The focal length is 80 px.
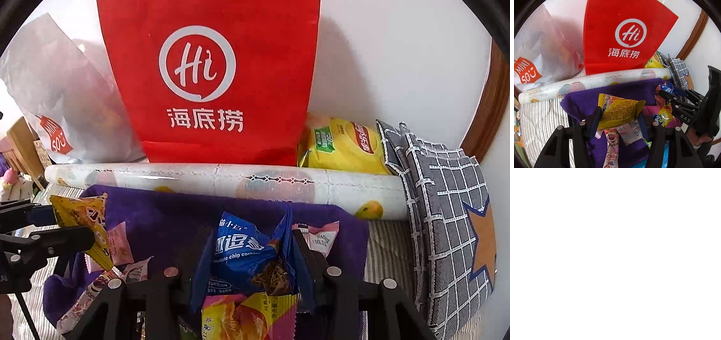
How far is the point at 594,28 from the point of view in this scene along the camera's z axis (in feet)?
0.41

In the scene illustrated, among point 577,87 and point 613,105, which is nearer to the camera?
point 613,105

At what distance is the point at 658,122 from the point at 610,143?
5.32 inches

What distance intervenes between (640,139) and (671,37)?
21.10 inches

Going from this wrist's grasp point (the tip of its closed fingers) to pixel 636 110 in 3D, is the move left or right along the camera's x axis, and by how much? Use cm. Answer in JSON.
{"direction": "right", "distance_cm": 2.5}

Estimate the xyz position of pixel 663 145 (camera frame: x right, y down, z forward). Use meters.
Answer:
(0.036, 0.046, 0.045)

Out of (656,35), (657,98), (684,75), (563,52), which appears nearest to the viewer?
(563,52)

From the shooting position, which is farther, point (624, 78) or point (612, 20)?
point (624, 78)

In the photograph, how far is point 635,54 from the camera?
225 millimetres

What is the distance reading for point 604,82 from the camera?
7.87 inches

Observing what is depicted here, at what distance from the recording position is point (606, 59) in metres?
0.22

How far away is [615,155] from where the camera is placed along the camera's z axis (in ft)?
0.39

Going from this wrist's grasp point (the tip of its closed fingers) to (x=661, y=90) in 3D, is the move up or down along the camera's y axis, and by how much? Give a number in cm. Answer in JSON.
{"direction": "up", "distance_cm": 2.9}

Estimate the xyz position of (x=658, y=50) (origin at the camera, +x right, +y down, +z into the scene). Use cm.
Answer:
(23.6, -23.0, 40.1)

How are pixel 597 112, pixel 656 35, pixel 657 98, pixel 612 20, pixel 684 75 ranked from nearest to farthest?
pixel 597 112 < pixel 612 20 < pixel 656 35 < pixel 657 98 < pixel 684 75

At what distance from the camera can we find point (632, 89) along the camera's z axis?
9.57 inches

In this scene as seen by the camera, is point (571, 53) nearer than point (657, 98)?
Yes

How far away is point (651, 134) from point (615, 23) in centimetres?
19.8

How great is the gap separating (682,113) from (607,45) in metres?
0.21

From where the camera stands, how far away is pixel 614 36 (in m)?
0.16

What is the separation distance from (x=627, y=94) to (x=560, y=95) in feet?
0.62

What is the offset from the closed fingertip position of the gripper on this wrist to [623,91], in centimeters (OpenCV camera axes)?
(1.4, -2.5, 10.2)

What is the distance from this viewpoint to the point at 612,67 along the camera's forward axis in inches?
9.75

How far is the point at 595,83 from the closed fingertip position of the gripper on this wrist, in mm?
95

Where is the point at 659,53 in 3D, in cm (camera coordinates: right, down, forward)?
(22.7, -19.1, 37.3)

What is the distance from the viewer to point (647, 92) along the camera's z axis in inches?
10.31

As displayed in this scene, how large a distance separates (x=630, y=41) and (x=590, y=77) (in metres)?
0.14
